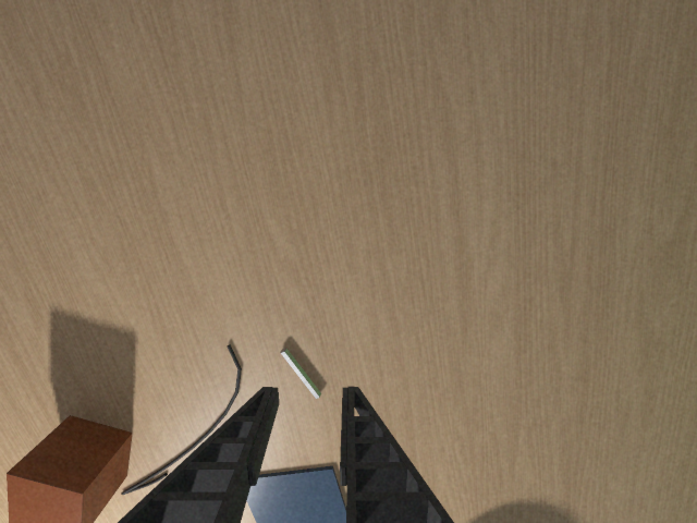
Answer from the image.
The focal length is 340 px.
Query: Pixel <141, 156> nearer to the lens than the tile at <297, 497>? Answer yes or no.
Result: Yes.
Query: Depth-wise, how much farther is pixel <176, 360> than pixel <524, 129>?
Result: 6.9 cm.
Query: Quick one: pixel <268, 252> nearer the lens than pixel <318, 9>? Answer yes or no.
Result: No.
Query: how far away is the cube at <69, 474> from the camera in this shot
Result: 25.4 cm.
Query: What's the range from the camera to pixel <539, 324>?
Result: 24.2 cm.
